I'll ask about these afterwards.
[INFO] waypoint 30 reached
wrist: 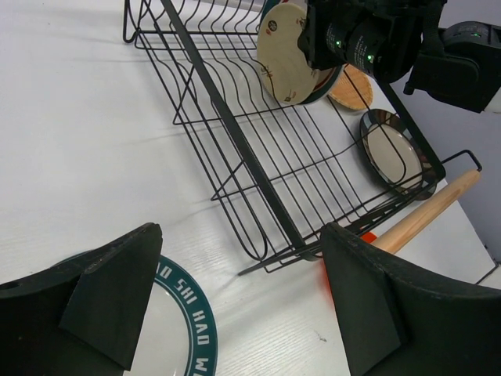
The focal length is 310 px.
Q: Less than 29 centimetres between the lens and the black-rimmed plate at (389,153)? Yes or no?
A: No.
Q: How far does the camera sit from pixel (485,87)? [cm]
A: 27.4 centimetres or so.
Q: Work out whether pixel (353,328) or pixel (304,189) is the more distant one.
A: I think pixel (304,189).
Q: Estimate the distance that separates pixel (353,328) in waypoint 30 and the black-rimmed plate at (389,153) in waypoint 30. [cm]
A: I get 62.5 centimetres.
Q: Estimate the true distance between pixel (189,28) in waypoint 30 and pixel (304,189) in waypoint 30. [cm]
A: I get 34.6 centimetres.
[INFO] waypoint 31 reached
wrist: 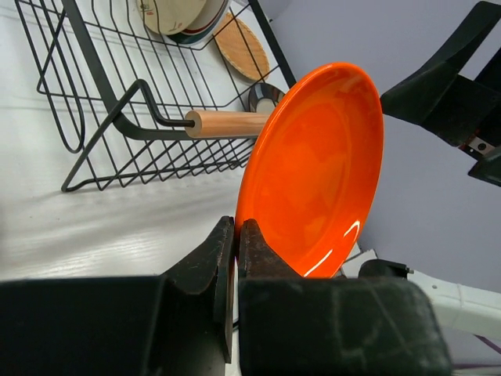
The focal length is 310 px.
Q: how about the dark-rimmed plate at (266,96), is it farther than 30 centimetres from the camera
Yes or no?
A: Yes.
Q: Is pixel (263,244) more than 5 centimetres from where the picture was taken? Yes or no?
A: Yes.
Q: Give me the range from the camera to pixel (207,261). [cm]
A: Its depth is about 9.3 centimetres.
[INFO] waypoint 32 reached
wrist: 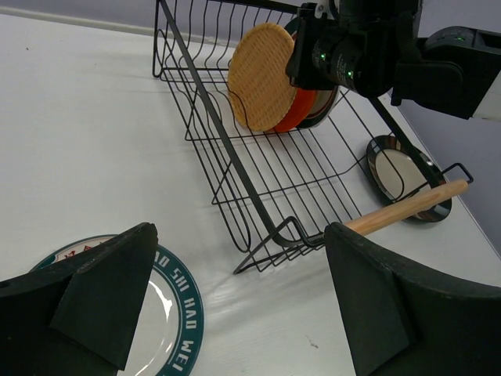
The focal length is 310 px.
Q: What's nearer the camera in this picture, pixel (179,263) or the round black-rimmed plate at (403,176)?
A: Pixel (179,263), I think.
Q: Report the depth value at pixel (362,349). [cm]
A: The depth is 10.4 centimetres.
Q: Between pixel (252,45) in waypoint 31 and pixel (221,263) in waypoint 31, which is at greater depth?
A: Pixel (252,45) in waypoint 31.
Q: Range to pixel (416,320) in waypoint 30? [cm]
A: I'd estimate 6.5 centimetres.
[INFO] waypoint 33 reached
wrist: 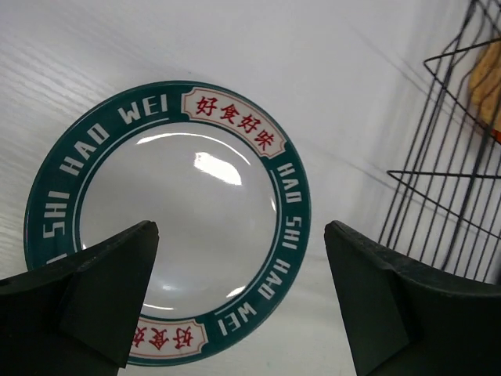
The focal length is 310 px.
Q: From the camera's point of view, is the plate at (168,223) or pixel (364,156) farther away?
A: Pixel (364,156) is farther.
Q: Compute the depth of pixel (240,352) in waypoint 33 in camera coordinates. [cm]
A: Estimated at 26.9 centimetres.
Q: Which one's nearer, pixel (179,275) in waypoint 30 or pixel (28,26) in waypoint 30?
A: Pixel (179,275) in waypoint 30.
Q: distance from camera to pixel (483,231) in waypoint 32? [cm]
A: 70.4 centimetres.
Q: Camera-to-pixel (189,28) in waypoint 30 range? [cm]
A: 53.6 centimetres from the camera.
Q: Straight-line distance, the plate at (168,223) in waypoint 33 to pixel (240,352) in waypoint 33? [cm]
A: I'd say 13.7 centimetres.
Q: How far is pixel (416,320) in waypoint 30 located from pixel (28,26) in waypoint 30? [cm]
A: Approximately 52.5 centimetres.
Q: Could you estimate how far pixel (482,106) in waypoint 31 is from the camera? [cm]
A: That's 24.2 centimetres.
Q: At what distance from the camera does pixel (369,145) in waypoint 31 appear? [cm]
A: Approximately 22.6 centimetres.
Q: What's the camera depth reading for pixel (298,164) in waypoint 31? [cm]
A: 20.0 centimetres, roughly.
